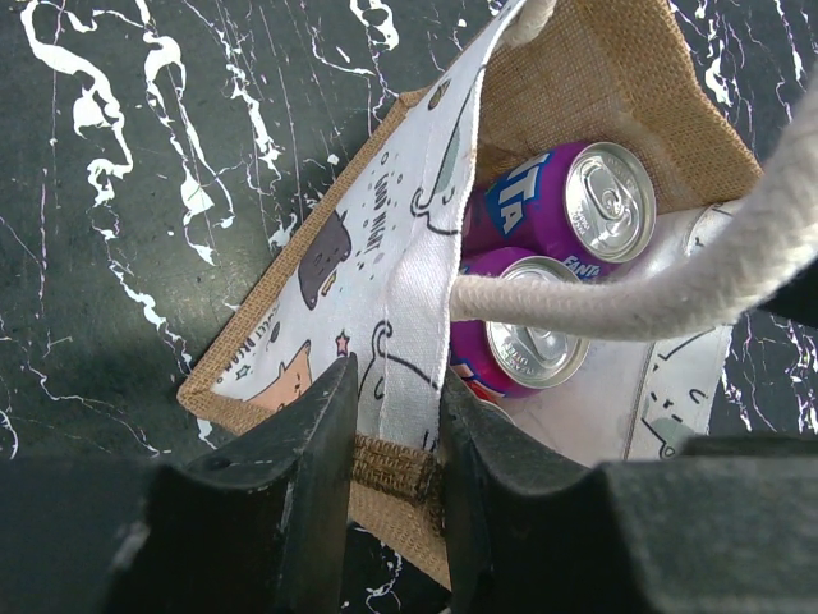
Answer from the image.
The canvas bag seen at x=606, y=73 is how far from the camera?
around 20.4 centimeters
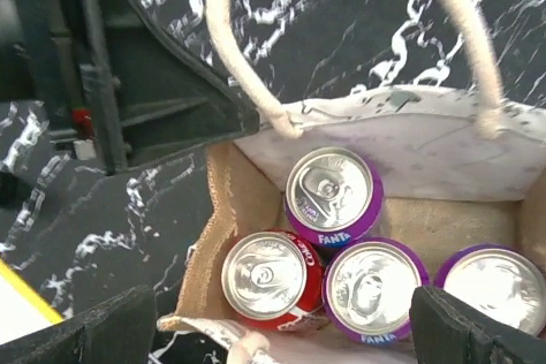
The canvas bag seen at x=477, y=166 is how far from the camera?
around 29.4 centimeters
